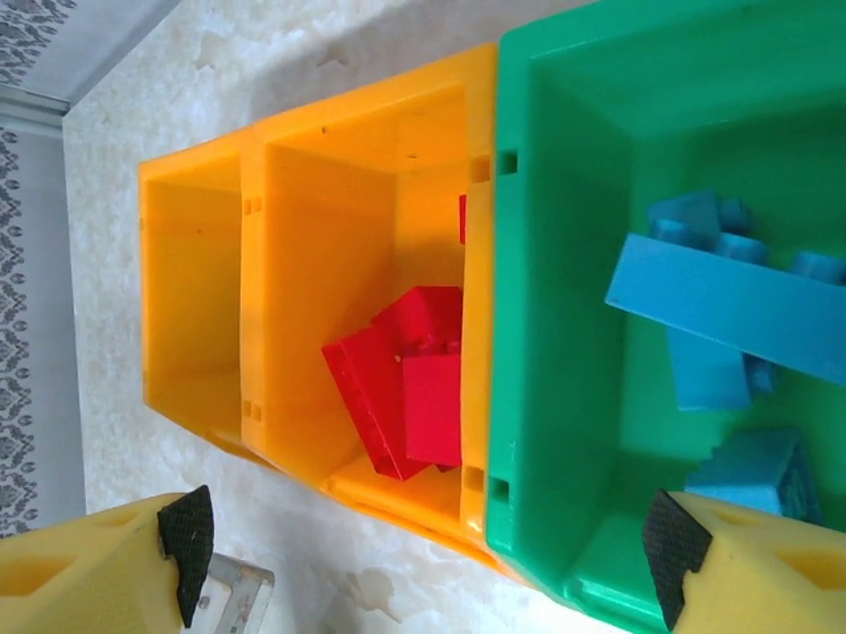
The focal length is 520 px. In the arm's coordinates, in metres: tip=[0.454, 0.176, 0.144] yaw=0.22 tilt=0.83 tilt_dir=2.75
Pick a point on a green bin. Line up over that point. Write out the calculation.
Green bin: at (555, 264)
Going straight down, the gripper lands at: (658, 416)
Error right in the image ~ -0.010 m
Error up in the image ~ 0.051 m
Image right, in the arm's axes = (cos(yaw), sin(yaw)) = (cos(0.22), sin(0.22)) = (0.976, 0.218)
Image up, in the arm's axes = (-sin(yaw), cos(yaw)) = (-0.218, 0.976)
Move = error right * image right + error up * image up = -0.010 * (0.976, 0.218) + 0.051 * (-0.218, 0.976) = (-0.021, 0.048) m
Target = tip + move = (0.454, 0.176) + (-0.021, 0.048) = (0.433, 0.224) m
Length of the move = sqrt((-0.021)**2 + 0.048**2) = 0.052 m
Lined up to begin with (within 0.02 m)? 0.052 >= 0.02, so no
